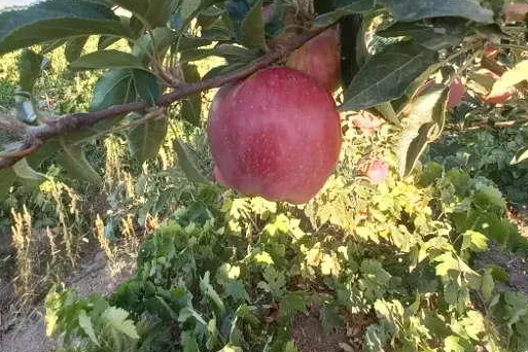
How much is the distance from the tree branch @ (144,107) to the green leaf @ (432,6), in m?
Around 0.218m.
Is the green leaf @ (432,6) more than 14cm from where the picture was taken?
Yes
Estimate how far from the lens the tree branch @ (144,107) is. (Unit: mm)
468mm, roughly.
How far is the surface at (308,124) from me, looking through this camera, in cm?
Roughly 51.4cm.
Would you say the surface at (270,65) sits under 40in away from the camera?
Yes
